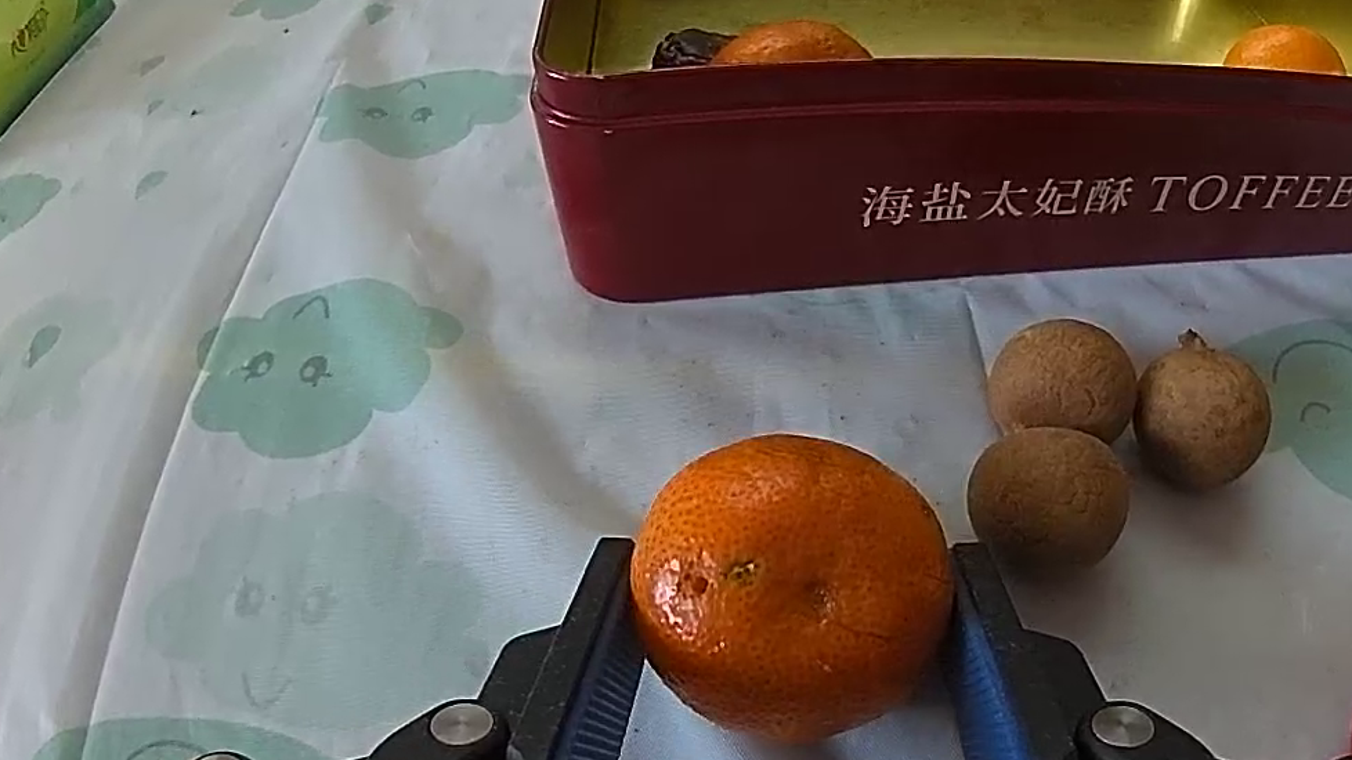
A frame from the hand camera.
**Question:** Planning a pinch grasp on the orange @ (787, 568): how wide is it? I need it in cm.
**Answer:** 4 cm or so.

**Question:** Depth reading at the orange @ (787, 568)? I need it in cm.
**Answer:** Looks like 10 cm.

